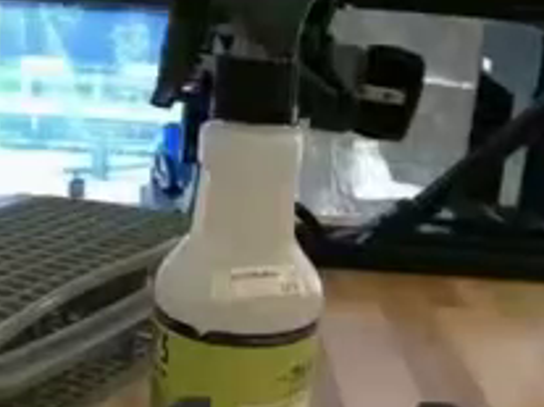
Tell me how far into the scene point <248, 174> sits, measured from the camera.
32.2 centimeters
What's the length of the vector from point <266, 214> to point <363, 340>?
32.3 centimeters
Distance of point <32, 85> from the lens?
337.1 centimeters
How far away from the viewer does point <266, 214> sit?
32.7 centimeters
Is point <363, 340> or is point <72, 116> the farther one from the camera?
point <72, 116>
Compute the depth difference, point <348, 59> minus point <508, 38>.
-75.2 centimeters
